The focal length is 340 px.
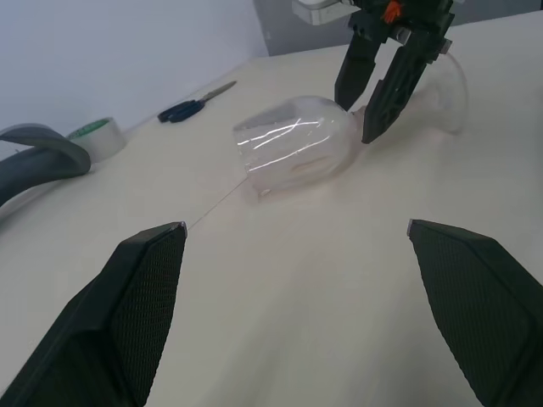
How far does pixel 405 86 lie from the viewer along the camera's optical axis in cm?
23.9

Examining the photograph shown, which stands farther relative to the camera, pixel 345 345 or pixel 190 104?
pixel 190 104

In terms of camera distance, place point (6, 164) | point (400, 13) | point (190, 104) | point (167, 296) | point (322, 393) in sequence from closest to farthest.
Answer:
point (167, 296)
point (322, 393)
point (400, 13)
point (6, 164)
point (190, 104)

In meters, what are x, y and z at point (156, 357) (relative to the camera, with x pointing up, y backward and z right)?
(-0.034, -0.075, -0.026)

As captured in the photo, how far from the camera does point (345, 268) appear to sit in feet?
0.650

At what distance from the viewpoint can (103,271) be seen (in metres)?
0.068

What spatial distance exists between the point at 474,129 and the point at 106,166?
18.67 inches

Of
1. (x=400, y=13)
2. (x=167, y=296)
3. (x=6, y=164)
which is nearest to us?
(x=167, y=296)

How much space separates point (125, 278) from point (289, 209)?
205mm

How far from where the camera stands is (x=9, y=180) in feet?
1.401

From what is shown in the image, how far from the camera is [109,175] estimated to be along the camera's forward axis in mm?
461

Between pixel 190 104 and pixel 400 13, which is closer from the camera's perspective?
pixel 400 13

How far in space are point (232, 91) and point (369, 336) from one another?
0.582 metres

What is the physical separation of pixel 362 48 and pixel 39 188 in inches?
19.57

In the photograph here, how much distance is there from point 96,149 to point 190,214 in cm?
32.2

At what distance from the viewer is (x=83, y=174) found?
49.7cm

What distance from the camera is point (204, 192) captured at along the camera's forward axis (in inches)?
13.12

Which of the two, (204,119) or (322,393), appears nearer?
(322,393)

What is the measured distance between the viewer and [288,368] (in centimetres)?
15.8

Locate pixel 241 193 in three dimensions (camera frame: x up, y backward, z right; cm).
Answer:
(1.2, -30.9, -2.8)

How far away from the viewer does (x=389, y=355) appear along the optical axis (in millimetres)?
147

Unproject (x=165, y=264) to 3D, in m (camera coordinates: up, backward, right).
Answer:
(-0.015, -0.083, -0.026)

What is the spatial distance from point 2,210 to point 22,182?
0.061 metres
